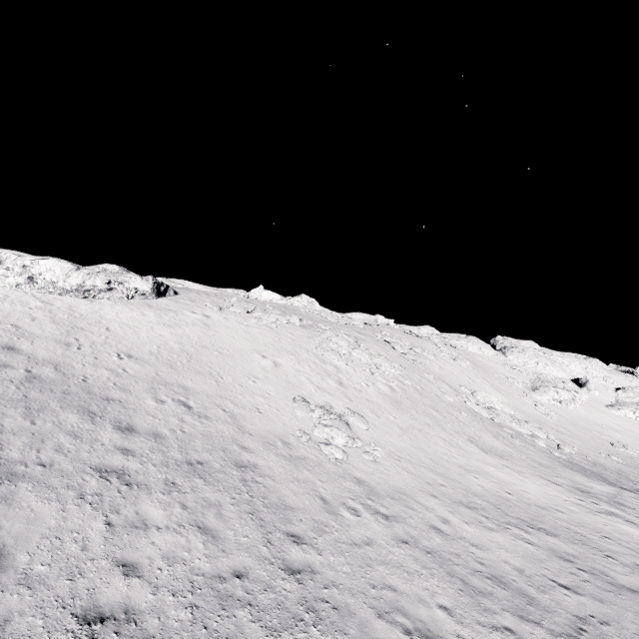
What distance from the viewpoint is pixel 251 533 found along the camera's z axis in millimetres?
8531

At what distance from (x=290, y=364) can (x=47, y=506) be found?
51.8ft

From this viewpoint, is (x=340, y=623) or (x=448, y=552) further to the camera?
(x=448, y=552)

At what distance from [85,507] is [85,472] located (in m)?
1.35

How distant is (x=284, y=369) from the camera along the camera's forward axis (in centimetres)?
2138

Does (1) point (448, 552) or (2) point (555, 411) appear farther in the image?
(2) point (555, 411)

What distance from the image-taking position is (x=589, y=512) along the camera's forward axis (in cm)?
1653

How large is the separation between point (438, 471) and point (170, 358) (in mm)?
15471

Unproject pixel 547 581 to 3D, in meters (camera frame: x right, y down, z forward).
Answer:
(7.32, 8.41, 10.25)

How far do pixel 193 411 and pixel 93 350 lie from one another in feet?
22.2

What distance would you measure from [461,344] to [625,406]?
24.8 metres

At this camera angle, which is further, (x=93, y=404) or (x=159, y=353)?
(x=159, y=353)

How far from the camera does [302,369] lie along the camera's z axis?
73.2 ft

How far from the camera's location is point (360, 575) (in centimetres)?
834

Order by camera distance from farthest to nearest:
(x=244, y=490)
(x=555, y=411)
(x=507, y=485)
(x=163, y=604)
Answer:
(x=555, y=411)
(x=507, y=485)
(x=244, y=490)
(x=163, y=604)

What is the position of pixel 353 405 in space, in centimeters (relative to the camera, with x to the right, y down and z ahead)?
(214, 537, 1986)

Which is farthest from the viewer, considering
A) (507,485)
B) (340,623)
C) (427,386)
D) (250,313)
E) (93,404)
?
(250,313)

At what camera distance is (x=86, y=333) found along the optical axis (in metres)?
17.9

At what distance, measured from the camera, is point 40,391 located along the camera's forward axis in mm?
11359

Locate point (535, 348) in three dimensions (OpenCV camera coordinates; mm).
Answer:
(44526, 6067, 65812)

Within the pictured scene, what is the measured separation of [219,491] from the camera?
9703mm

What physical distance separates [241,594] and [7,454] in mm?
6940

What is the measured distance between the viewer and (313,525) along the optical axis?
9.59 meters
